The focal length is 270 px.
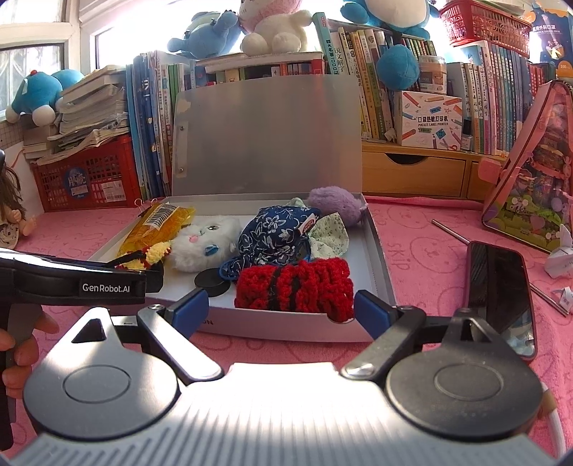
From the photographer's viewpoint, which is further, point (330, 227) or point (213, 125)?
point (213, 125)

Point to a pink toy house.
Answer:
(537, 179)

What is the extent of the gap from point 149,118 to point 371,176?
1.339 feet

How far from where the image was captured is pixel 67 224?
16.66 inches

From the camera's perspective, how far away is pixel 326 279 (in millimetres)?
170

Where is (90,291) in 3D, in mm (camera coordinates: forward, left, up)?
(131, 120, -39)

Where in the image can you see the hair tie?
(152, 253)

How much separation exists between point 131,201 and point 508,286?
23.78 inches

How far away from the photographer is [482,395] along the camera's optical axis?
36 mm

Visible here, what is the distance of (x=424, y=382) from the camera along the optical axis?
0.046m

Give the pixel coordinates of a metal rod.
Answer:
(451,232)

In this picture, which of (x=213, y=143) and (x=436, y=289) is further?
(x=213, y=143)

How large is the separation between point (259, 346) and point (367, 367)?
0.145 metres

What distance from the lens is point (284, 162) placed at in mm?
412

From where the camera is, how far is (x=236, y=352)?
18.0 cm

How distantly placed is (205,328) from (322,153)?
0.306 meters

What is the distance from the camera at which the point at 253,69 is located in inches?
15.88

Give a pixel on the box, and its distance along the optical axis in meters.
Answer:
[251,319], 0.172 meters

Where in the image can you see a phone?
[500, 298]

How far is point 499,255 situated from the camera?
0.752 ft

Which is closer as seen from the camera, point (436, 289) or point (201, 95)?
point (436, 289)

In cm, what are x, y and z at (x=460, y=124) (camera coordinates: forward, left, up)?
(36.2, -30.4, 17.9)
